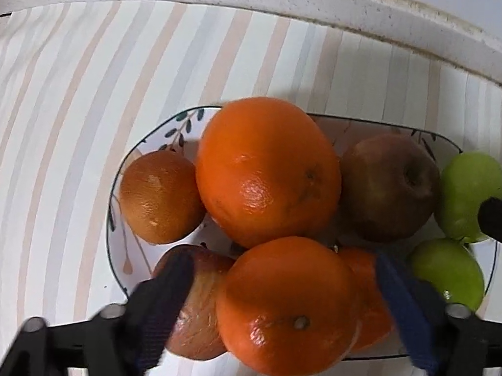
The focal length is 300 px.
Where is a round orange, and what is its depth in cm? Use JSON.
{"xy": [269, 174], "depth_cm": 12.9}
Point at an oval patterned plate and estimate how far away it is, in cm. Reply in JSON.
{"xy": [132, 258], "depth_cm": 17.7}
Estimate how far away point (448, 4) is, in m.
0.18
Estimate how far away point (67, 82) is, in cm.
22.3
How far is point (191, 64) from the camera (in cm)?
22.6
